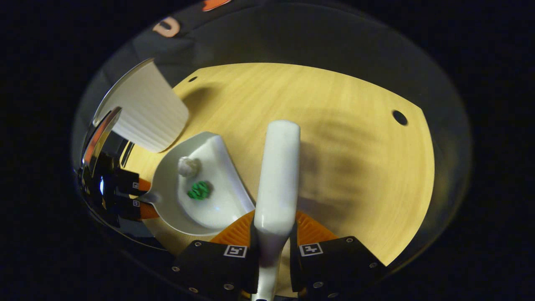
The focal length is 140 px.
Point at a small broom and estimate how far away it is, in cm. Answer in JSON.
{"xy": [278, 172], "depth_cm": 10.9}
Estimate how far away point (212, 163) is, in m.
0.244
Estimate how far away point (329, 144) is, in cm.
21.3
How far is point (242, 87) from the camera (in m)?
0.321
